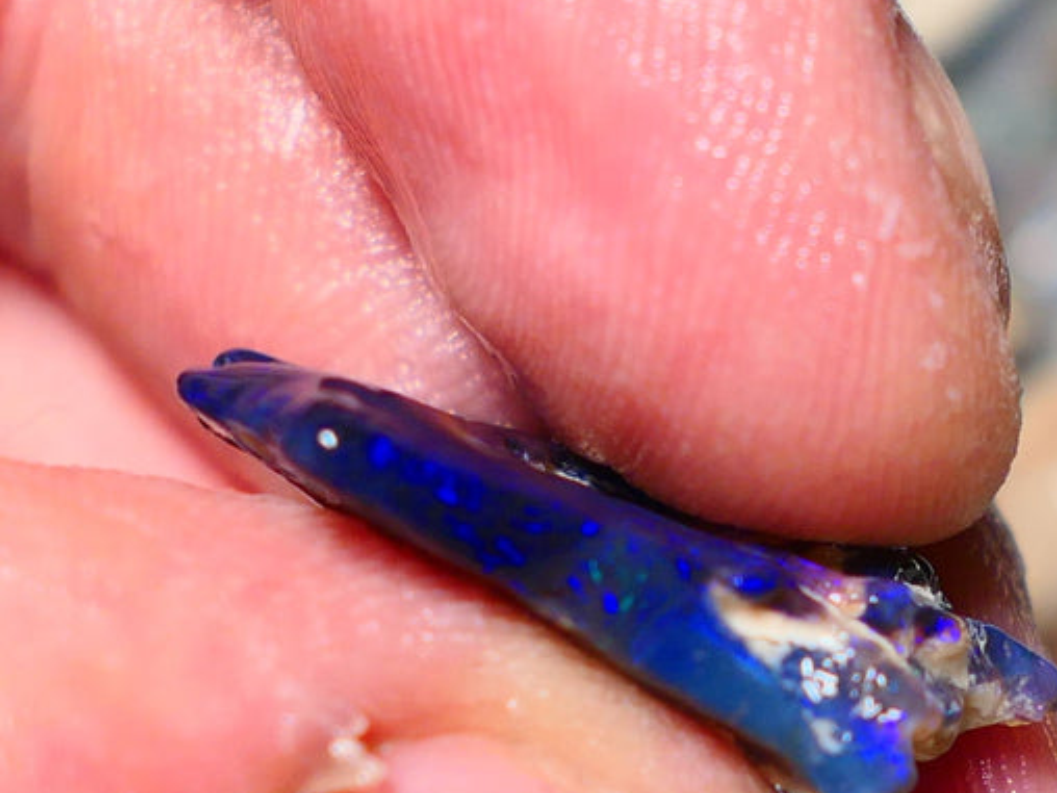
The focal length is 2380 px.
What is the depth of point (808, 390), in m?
0.073
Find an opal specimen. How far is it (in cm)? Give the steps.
Location: (654, 581)
Endpoints: (186, 375), (1035, 719)
Apparent span = √((1035 - 186)² + (719 - 375)²) = 916 px
Real span ≈ 2.7 cm
Depth = focal length · real span / apparent span = 2380 · 2.7 / 916 = 7.0 cm
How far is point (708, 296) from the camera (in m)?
0.073
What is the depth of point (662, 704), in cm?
7.2
